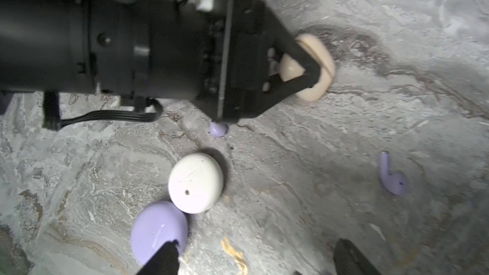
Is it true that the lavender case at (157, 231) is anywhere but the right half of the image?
Yes
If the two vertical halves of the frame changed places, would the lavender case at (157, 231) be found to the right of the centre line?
Yes
